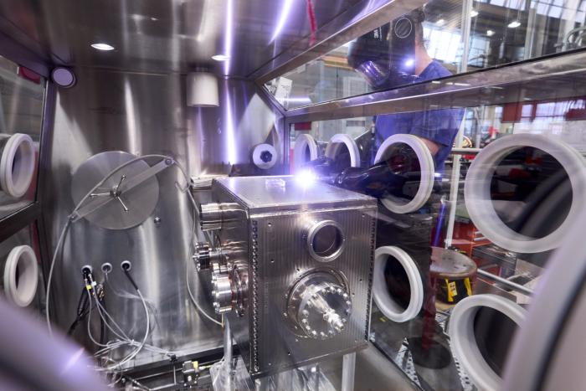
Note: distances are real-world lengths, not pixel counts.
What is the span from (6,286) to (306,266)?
1139 mm

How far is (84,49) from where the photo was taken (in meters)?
1.32

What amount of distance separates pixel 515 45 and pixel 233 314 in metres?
1.10

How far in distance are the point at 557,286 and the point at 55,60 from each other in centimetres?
198

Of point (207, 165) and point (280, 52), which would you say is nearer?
point (280, 52)

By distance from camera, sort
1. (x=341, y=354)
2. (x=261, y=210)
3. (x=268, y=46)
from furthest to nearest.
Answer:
(x=268, y=46) > (x=341, y=354) > (x=261, y=210)

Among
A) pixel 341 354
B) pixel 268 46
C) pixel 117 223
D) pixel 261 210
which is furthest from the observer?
pixel 117 223

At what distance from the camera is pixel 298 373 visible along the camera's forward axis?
1.16m

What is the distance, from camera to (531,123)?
2.20ft

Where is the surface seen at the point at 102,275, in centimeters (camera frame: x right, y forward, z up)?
(-111, 177, -47)

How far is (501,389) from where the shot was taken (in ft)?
0.96

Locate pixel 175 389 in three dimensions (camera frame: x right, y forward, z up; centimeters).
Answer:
(-67, 175, -111)

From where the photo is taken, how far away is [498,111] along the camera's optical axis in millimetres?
743

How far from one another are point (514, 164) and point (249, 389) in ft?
3.86

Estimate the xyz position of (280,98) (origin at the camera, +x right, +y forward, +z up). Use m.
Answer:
(-0.08, 1.98, 0.63)

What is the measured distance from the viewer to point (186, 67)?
166 centimetres

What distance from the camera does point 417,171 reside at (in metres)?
1.00

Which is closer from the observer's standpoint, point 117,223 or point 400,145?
point 400,145

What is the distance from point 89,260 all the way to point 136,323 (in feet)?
1.55

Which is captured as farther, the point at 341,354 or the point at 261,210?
the point at 341,354

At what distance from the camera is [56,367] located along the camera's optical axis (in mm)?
208

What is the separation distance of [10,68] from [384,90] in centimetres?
147

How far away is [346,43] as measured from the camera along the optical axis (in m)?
1.09
